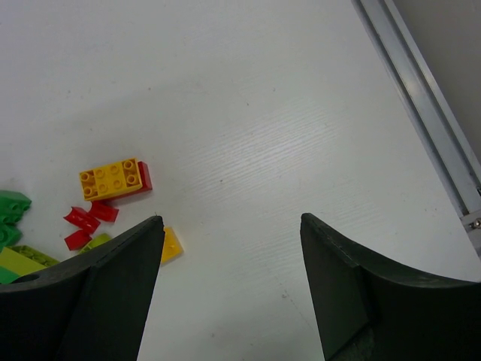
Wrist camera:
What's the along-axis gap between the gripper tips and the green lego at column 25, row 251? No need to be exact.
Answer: 7 centimetres
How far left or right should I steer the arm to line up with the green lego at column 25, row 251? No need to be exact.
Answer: Left by 24 centimetres
